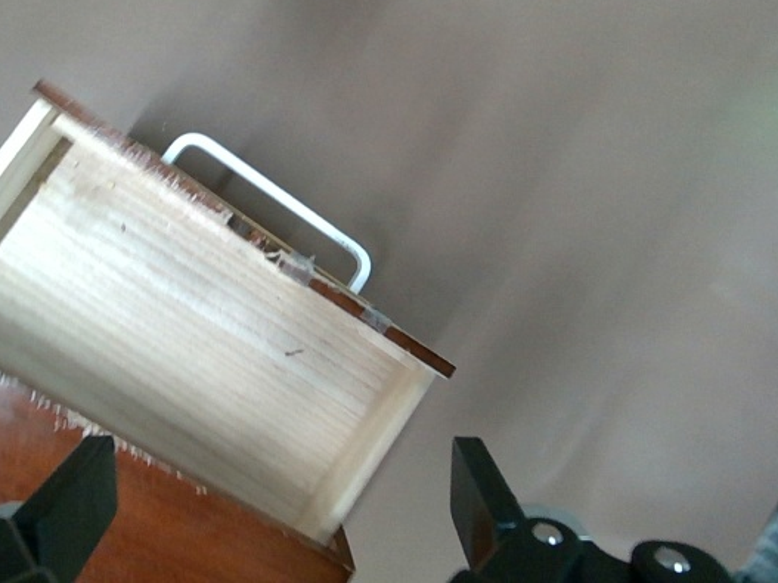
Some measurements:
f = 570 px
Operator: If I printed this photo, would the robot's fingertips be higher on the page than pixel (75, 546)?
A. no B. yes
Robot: B. yes
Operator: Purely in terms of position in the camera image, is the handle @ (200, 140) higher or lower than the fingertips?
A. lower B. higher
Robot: B. higher
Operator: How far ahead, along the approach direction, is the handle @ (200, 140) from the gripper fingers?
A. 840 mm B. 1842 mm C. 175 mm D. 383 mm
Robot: D. 383 mm
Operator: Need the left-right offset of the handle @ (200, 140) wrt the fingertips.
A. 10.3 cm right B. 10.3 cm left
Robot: B. 10.3 cm left
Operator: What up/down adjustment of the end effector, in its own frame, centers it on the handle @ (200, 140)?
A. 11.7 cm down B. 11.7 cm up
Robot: B. 11.7 cm up
